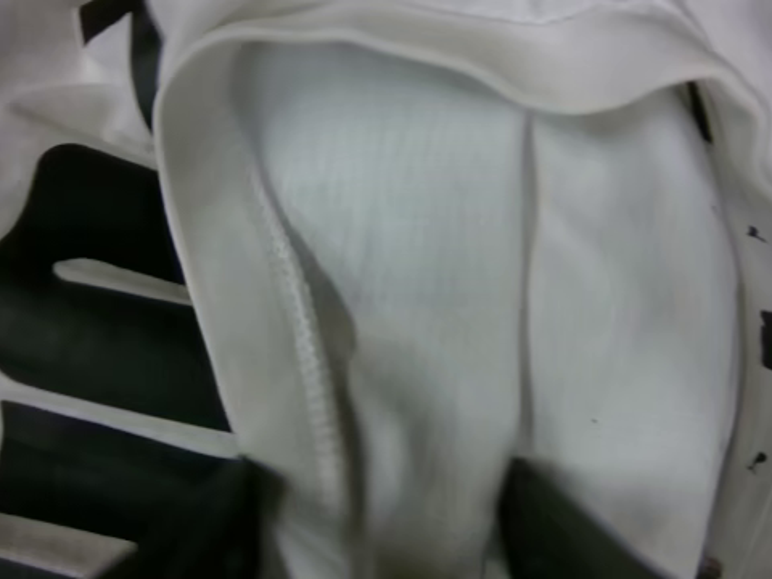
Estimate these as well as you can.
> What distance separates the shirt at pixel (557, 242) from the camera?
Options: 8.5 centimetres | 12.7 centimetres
8.5 centimetres
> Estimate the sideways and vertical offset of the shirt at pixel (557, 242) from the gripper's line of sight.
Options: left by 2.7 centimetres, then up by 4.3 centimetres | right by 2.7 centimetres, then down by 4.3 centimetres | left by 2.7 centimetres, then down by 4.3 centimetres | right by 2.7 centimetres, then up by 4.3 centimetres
right by 2.7 centimetres, then up by 4.3 centimetres
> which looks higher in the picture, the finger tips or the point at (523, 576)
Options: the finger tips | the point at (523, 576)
the finger tips
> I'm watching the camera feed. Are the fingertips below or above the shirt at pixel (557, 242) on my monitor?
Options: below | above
below
